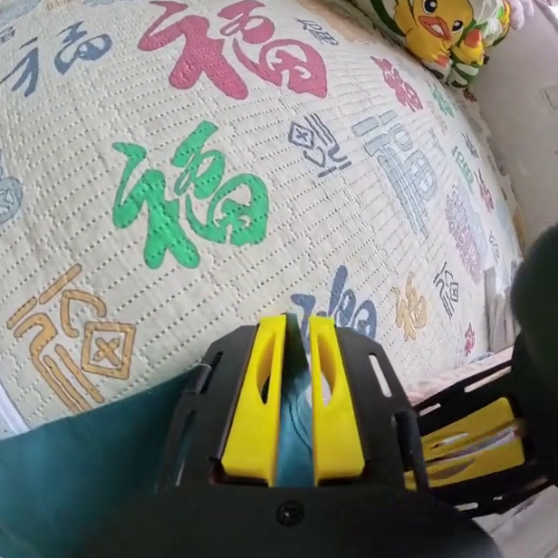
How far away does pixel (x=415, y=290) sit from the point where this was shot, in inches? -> The camera is 10.7 in from pixel (x=415, y=290).
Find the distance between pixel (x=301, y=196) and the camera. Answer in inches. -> It's roughly 8.5 in from the lens.
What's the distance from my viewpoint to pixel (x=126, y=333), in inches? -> That's 5.6 in.
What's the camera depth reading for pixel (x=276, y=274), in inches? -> About 7.6 in.
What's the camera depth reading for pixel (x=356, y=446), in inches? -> Somewhere near 2.3 in.
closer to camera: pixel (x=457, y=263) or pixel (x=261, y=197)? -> It looks like pixel (x=261, y=197) is nearer.
